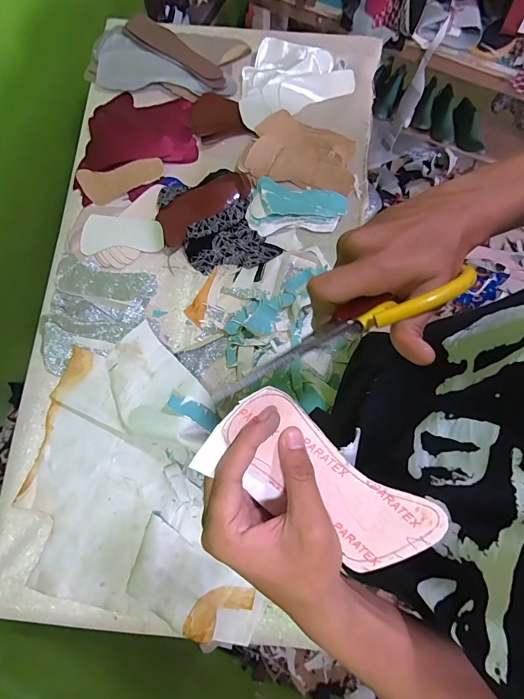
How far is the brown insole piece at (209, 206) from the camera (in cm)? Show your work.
Edge pixels: (163, 240), (246, 176)
True span ≈ 20.3 cm
Span in pixels = √((246 − 163)² + (240 − 176)²) = 105 px
Focal length ≈ 380 px
Distance = focal length × true span ÷ span in pixels = 380 × 20.3 ÷ 105 = 73.5 cm
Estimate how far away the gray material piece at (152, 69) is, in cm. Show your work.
Edge pixels: (101, 35), (232, 96)
True span ≈ 30.1 cm
Span in pixels = √((232 − 101)² + (96 − 35)²) = 145 px
Distance = focal length × true span ÷ span in pixels = 380 × 30.1 ÷ 145 = 78.9 cm
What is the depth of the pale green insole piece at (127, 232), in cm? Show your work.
Edge pixels: (80, 236), (163, 236)
True span ≈ 16.0 cm
Span in pixels = 163 − 80 = 83 px
Distance = focal length × true span ÷ span in pixels = 380 × 16.0 ÷ 83 = 73.3 cm
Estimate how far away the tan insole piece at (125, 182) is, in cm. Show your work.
Edge pixels: (78, 184), (164, 171)
True span ≈ 17.4 cm
Span in pixels = √((164 − 78)² + (184 − 171)²) = 87 px
Distance = focal length × true span ÷ span in pixels = 380 × 17.4 ÷ 87 = 76.0 cm
